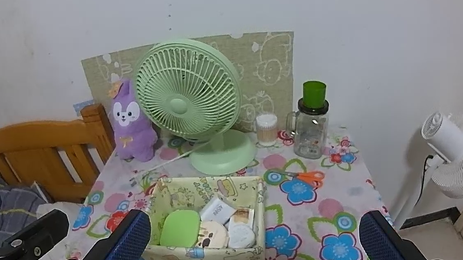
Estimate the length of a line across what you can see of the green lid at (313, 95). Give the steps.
Real size ≈ 6.3 cm
Edges: (313, 108), (314, 80)
Size in pixels = √((314 - 313)² + (108 - 80)²) = 28 px
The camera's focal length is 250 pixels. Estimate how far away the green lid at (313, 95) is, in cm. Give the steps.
Distance from the camera = focal length · real size / size in pixels = 250 · 6.3 / 28 = 56.2 cm
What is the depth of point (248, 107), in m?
0.716
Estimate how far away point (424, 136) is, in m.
0.641
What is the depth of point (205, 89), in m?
0.427
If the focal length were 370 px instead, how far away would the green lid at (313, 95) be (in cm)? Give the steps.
Distance from the camera = focal length · real size / size in pixels = 370 · 6.3 / 28 = 83.2 cm
